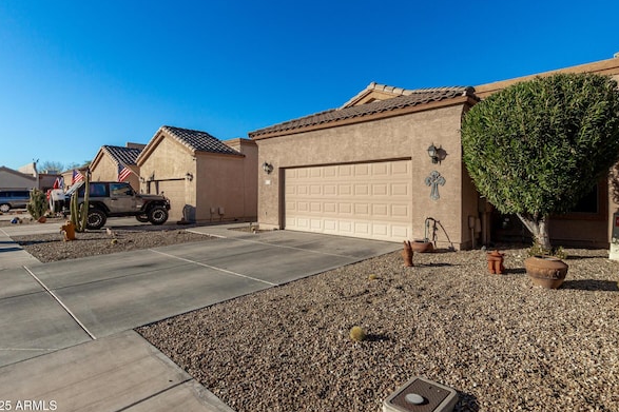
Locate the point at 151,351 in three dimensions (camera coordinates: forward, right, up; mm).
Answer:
(3535, -1661, -1531)

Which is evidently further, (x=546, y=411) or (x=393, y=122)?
(x=393, y=122)

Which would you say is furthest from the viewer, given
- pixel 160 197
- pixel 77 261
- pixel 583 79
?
pixel 160 197

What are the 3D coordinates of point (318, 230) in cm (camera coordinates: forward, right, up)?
(1210, 37, -88)

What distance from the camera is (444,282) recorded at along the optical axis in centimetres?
571

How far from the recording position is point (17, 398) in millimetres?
2783

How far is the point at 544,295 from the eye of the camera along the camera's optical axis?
483 cm

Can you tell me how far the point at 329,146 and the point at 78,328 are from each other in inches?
351

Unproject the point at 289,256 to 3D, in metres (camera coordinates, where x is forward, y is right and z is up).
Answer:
(8.26, -0.49, -1.26)

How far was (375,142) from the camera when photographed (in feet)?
33.5

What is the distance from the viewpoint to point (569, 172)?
20.9ft

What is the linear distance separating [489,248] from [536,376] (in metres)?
6.73

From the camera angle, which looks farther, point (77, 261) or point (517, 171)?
point (77, 261)

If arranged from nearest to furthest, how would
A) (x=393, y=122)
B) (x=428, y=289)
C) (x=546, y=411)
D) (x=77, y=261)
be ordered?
(x=546, y=411)
(x=428, y=289)
(x=77, y=261)
(x=393, y=122)

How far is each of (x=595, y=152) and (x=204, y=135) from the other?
1865 cm

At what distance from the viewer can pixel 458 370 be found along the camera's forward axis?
297 cm

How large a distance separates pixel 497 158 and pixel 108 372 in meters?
7.57

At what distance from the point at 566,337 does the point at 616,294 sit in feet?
7.17

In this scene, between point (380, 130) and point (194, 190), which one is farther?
point (194, 190)

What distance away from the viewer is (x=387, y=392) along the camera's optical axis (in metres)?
2.71

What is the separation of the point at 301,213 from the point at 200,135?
34.5ft

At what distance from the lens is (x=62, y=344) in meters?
3.75

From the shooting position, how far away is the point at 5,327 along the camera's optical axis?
4.23 meters
